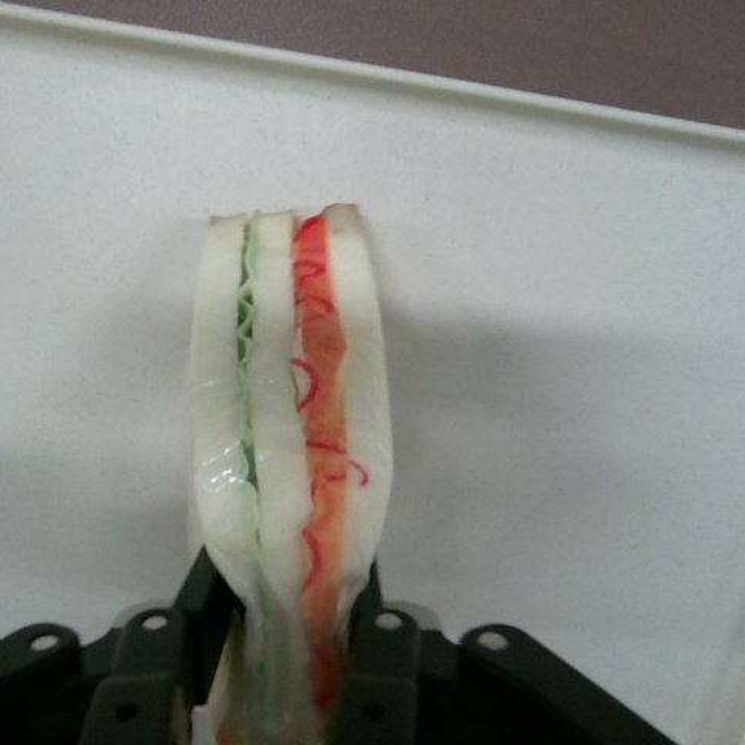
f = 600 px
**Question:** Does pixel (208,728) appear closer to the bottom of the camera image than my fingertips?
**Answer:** yes

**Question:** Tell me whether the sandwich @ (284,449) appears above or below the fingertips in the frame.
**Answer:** above

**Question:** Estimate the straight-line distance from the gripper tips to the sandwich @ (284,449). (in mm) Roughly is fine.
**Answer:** 48 mm

